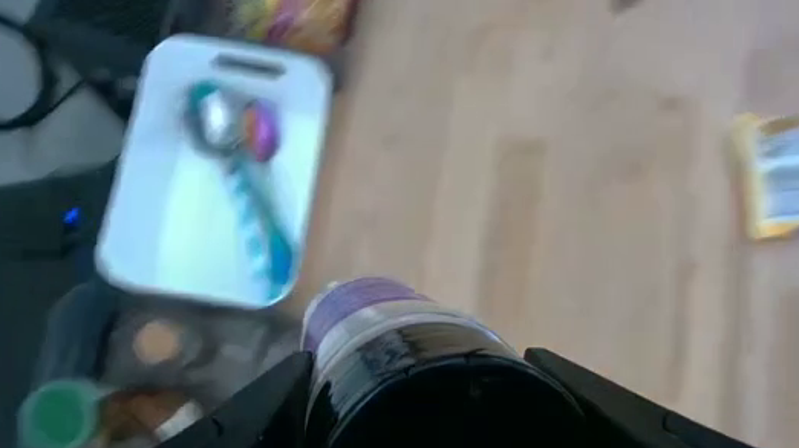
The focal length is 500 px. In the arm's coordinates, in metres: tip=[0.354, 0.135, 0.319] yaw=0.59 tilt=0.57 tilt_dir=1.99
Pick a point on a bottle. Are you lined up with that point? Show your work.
Bottle: pixel (404, 381)
Spot straight below the gripper: (415, 366)
Gap right in the picture ≈ -0.009 m
Gap up in the picture ≈ -0.003 m
Picture right, in the arm's axes = (cos(yaw), sin(yaw)) = (cos(0.59), sin(0.59)) = (0.831, 0.556)
Picture up, in the arm's axes = (-sin(yaw), cos(yaw)) = (-0.556, 0.831)
Move = gap right * picture right + gap up * picture up = -0.009 * (0.831, 0.556) + (-0.003) * (-0.556, 0.831) = (-0.006, -0.007) m
Goal = tip + move = (0.354, 0.135) + (-0.006, -0.007) = (0.348, 0.128) m
Distance to move = sqrt((-0.006)^2 + (-0.007)^2) = 0.009 m
Lined up (within 0.02 m)? 0.009 < 0.02, so yes
